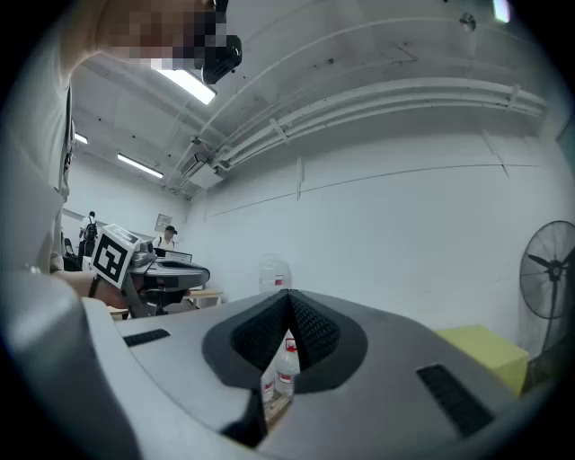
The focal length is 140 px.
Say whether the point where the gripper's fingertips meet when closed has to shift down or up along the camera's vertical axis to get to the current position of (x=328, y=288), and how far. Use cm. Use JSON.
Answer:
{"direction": "down", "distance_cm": 53.5}

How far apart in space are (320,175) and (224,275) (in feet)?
7.06

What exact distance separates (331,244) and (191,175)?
133.40 inches

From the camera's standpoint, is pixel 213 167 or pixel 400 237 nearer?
pixel 400 237

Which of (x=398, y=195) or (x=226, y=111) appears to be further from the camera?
(x=226, y=111)

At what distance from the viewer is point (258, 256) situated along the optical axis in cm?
179.2

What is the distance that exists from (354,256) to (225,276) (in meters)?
2.01

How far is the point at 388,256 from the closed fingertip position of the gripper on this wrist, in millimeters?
1242

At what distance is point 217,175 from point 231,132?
0.98 metres

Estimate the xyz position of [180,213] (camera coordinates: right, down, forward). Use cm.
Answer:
(-407.1, -50.3, 424.7)

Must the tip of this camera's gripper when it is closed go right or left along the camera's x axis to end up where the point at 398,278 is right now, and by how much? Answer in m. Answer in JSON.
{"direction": "right", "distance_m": 0.900}

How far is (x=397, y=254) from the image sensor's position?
37.57 inches

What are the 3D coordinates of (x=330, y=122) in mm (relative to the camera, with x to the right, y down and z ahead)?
(452, -1161, 1262)

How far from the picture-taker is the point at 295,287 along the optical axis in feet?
4.53

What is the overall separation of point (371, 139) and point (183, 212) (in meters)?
5.86

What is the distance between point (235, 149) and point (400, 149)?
85.74 inches

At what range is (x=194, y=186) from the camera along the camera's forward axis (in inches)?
150.09

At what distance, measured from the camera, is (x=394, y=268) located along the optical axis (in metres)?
0.94

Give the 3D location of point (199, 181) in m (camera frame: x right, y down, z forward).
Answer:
(-2.274, -1.131, 2.956)

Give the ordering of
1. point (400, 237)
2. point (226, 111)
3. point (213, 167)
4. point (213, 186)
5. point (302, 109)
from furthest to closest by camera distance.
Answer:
point (213, 186) → point (213, 167) → point (226, 111) → point (302, 109) → point (400, 237)

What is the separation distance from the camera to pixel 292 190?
70.03 inches

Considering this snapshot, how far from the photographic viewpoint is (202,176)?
107.87 inches

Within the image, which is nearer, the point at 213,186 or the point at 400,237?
the point at 400,237

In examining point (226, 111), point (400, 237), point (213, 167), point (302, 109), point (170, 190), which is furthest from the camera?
point (170, 190)

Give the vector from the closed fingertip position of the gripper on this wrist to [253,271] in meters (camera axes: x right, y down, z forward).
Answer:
(-0.478, 0.557, 1.654)

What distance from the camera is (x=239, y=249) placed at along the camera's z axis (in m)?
2.06

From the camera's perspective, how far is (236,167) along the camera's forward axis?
298.4cm
